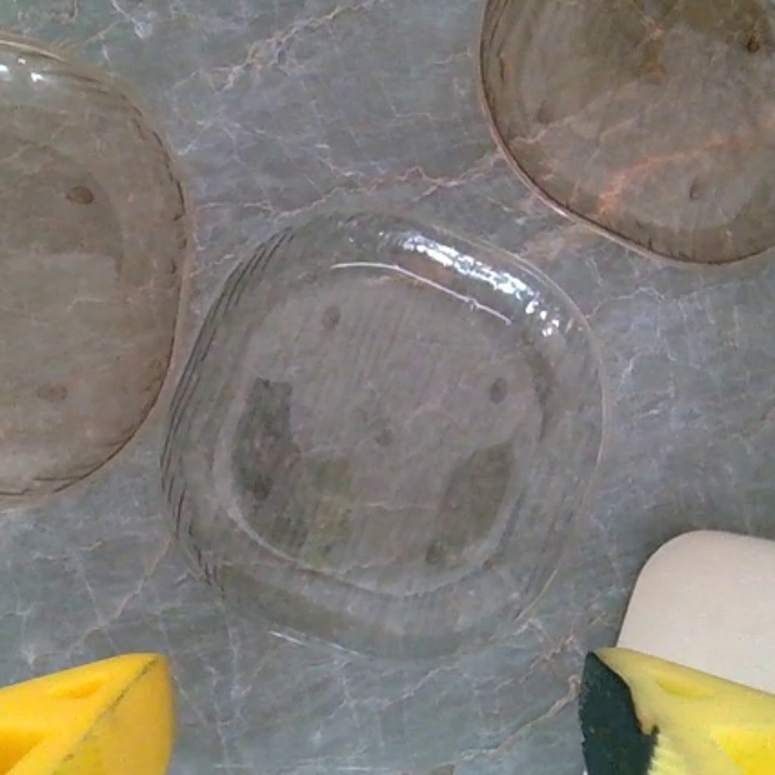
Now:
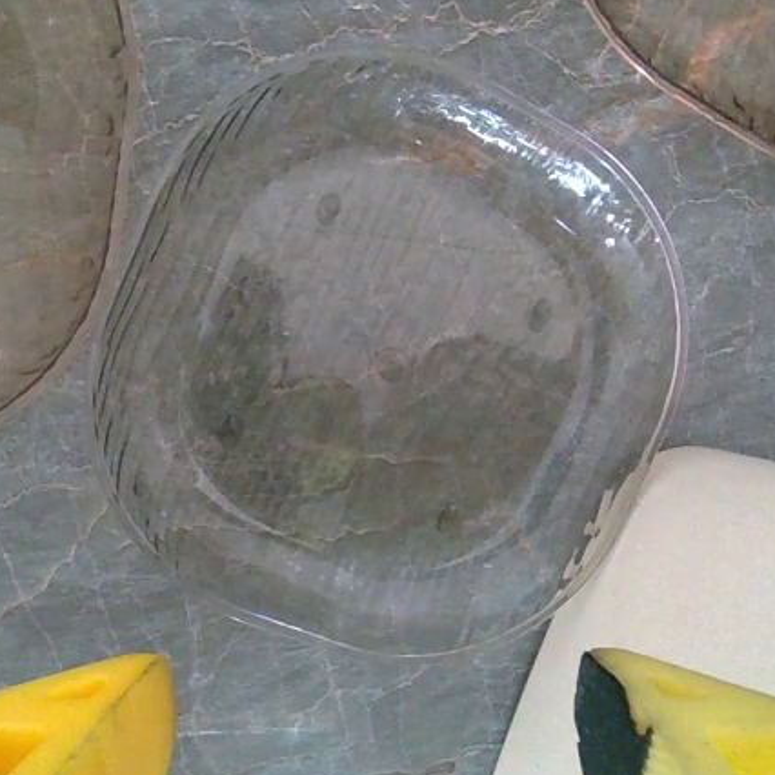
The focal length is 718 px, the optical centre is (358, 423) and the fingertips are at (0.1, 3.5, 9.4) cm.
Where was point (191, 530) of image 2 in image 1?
[232, 566]
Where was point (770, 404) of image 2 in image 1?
[696, 454]
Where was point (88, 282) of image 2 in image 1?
[155, 378]
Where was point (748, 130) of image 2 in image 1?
[646, 246]
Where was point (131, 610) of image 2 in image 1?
[185, 632]
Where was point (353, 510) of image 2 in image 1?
[360, 548]
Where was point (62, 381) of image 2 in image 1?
[135, 452]
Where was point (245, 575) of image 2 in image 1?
[275, 602]
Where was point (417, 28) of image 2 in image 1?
[392, 186]
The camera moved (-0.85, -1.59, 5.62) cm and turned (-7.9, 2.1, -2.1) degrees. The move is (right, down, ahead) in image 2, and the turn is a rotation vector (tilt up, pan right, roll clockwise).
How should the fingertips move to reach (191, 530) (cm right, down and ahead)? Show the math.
Same point in image 1: (232, 566)
Lens distortion: small
Corrected for the turn = (232, 566) rotated by (7.9, -2.1, 2.1) degrees = (204, 461)
Disparity in y = 461 - 530 = -69 px
Pixels from centre = 461 - 423 = 38 px
Depth = (focal length * move down - pixels from centre * move ahead) / disparity = (718 * (-1.59) - 38 * 5.62) / (-69) = (-1141.62 - 213.56) / (-69) = -1355.18 / (-69) = 19.6 cm
Right of the camera = (x - centre x) * depth / focal length = (191 - 358) * 19.6 / 718 = -4.6 cm
Down from the camera = (y - centre y) * depth / focal length = (530 - 423) * 19.6 / 718 = 2.9 cm
Offset = (right, down, depth) - fingertips = (-4.6, 2.9, 19.6) - (0.1, 3.5, 9.4) = (-4.7, -0.6, 10.2) cm
Is that point where the fingertips would close? no
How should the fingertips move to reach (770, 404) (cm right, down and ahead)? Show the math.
Same point in image 1: (696, 454)
Lens distortion: small
Corrected for the turn = (696, 454) rotated by (7.9, -2.1, 2.1) degrees = (666, 367)
Disparity in x = 666 - 770 = -104 px
Pixels from centre = 666 - 358 = 308 px
Depth = (focal length * move right - pixels from centre * move ahead) / disparity = (718 * (-0.85) - 308 * 5.62) / (-104) = (-610.3 - 1730.96) / (-104) = -2341.26 / (-104) = 22.5 cm
Right of the camera = (x - centre x) * depth / focal length = (770 - 358) * 22.5 / 718 = 12.9 cm
Down from the camera = (y - centre y) * depth / focal length = (404 - 423) * 22.5 / 718 = -0.6 cm
Offset = (right, down, depth) - fingertips = (12.9, -0.6, 22.5) - (0.1, 3.5, 9.4) = (12.8, -4.1, 13.1) cm
Is that point where the fingertips would close? no
